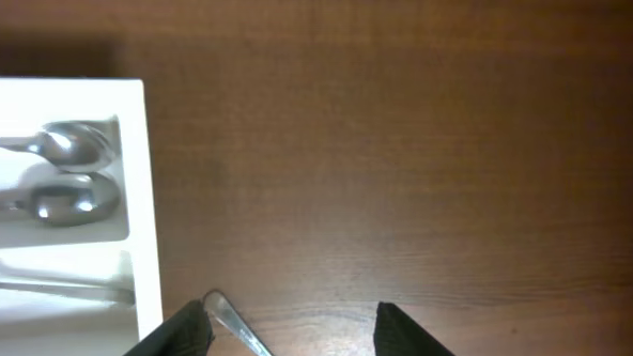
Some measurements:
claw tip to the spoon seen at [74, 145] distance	9.8 inches
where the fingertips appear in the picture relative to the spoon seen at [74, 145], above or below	below
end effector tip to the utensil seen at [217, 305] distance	9.7 inches
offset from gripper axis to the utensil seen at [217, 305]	2.6 inches left, 6.3 inches down
